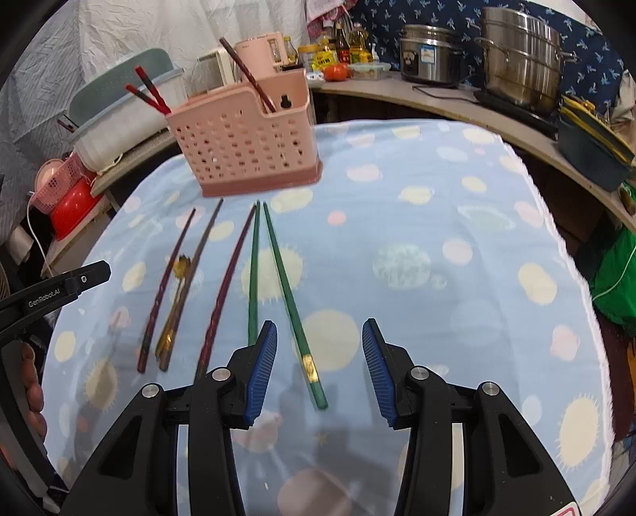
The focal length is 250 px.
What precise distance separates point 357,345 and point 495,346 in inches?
4.22

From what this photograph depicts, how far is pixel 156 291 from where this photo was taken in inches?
9.29

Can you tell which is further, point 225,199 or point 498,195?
point 225,199

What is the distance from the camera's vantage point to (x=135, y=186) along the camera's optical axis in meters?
0.53

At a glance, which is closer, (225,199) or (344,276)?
(344,276)

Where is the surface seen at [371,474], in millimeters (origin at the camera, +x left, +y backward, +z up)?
(-32, -110, -129)

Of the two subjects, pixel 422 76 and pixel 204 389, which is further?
pixel 422 76

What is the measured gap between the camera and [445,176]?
27.2 cm

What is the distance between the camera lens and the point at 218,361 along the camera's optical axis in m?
0.18

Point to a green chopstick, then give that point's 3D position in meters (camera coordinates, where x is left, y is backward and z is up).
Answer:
(292, 302), at (0.022, -0.202, -0.029)

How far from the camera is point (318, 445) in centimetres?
12.9

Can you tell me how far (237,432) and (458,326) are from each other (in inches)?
7.05

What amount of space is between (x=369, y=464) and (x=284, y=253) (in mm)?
196

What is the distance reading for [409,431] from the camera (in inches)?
4.88

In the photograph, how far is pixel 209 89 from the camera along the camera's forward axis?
27.45 inches

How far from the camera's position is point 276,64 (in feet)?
2.27

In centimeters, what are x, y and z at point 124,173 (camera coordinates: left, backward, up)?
(50.1, -45.1, 24.0)

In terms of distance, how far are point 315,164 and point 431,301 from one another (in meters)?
0.22
